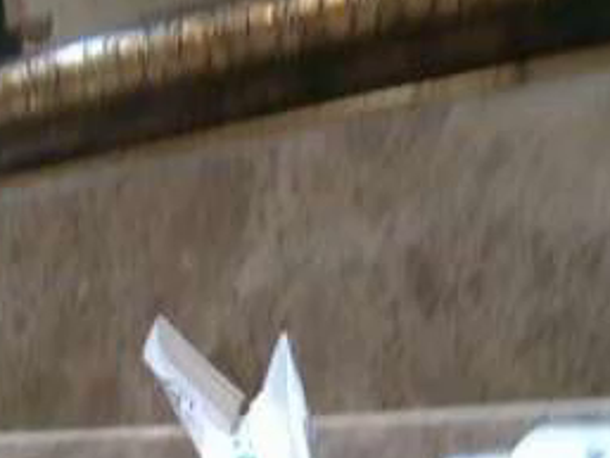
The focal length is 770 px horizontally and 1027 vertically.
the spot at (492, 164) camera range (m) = 0.384
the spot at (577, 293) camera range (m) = 0.380
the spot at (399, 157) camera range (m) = 0.397
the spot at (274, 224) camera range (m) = 0.423
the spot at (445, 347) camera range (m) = 0.404
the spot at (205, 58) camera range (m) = 0.409
